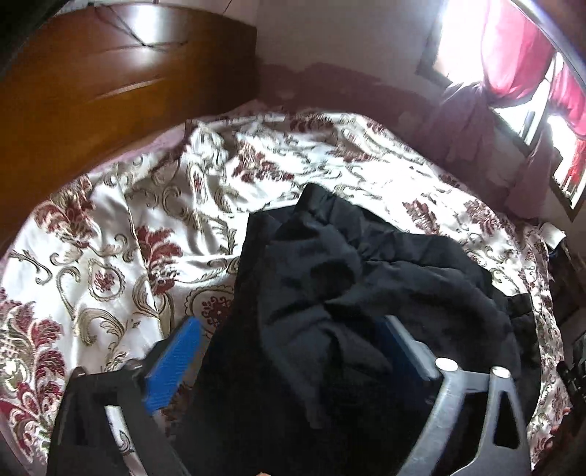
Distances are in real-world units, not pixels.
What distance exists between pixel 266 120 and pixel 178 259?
670 mm

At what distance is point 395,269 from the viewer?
0.184m

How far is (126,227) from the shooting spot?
312 millimetres

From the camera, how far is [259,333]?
150 mm

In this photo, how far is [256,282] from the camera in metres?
0.166

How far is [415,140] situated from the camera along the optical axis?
1046 millimetres

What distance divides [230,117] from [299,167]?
549mm

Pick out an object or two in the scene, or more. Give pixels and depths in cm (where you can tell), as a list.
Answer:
- polished wooden headboard (91, 84)
- black garment (347, 293): 17.5 cm
- bed (110, 234): 29.3 cm

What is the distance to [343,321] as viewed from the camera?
0.162 meters

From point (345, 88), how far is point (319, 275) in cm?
134.0

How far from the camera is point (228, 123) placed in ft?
2.336

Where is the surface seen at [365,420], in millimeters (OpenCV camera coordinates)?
(55, 123, 123)

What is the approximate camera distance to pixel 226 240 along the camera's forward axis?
362 millimetres

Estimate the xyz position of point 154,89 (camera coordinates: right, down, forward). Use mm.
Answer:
(-468, -564, 518)

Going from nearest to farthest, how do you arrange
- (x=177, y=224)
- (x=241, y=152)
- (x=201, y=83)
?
(x=177, y=224), (x=241, y=152), (x=201, y=83)

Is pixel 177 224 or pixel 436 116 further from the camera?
pixel 436 116

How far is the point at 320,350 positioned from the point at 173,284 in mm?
201

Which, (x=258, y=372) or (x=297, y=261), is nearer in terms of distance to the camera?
(x=258, y=372)
